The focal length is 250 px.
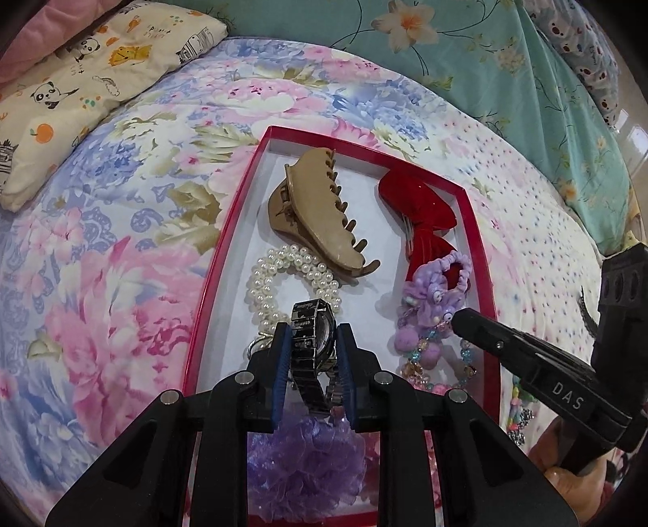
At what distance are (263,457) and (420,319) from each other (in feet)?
0.42

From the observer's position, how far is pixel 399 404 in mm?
65

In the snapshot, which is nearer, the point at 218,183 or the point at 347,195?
the point at 218,183

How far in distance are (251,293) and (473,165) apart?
0.38m

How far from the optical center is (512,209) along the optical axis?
319 millimetres

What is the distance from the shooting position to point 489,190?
1.024 feet

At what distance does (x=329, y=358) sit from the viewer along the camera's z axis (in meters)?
0.12

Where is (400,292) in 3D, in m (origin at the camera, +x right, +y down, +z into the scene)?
(0.067, 0.020, 0.181)

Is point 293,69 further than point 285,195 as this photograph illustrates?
Yes

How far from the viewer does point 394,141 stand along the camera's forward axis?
0.27 metres

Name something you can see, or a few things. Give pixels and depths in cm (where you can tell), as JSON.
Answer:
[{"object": "red bow", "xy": [421, 214], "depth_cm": 20.1}, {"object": "steel watch", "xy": [307, 324], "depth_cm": 12.1}, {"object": "pearl bracelet", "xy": [275, 279]}, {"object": "purple ruffle scrunchie", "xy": [307, 458], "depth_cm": 9.5}, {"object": "red-rimmed white tray", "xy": [227, 251], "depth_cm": 14.6}]

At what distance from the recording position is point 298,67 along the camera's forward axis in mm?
290

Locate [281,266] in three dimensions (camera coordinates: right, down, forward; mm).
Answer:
(-20, -1, 160)

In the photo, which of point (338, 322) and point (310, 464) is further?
point (338, 322)

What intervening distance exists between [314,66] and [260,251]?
12.54 inches

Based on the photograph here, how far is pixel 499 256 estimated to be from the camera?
0.24 m

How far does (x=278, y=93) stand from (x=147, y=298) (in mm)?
283

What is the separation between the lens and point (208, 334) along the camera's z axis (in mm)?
131
